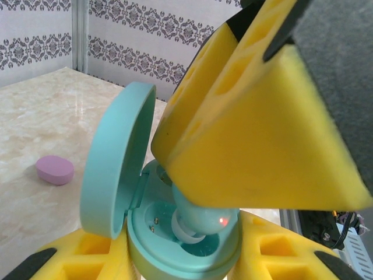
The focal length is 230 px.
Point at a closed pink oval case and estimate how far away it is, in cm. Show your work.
Location: (55, 169)
Endpoints: (36, 162), (72, 177)
Apparent span = √((72 - 36)² + (177 - 162)²) = 39 px
Physical span ≈ 6.1 cm
Depth = focal length · physical span / apparent span = 230 · 6.1 / 39 = 36.0 cm
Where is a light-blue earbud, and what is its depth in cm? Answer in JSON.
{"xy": [204, 221], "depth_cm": 6.9}
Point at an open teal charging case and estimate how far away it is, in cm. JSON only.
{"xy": [111, 176], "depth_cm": 6.0}
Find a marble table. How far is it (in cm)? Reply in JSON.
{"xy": [35, 117], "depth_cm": 50.0}
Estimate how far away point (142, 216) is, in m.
0.079
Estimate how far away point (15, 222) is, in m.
0.302
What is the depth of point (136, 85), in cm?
7.8
